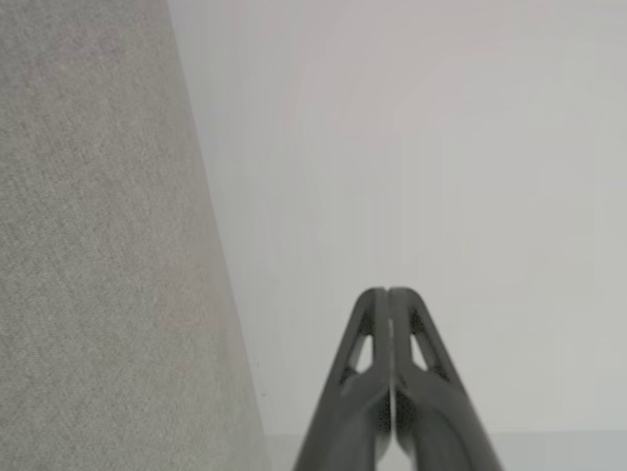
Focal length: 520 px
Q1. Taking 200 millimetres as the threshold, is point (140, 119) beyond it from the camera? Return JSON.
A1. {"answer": true}

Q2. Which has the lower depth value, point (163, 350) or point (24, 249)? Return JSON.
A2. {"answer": "point (24, 249)"}

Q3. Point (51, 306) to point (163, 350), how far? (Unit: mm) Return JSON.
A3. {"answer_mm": 87}

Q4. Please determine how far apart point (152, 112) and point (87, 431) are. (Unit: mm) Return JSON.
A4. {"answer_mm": 164}

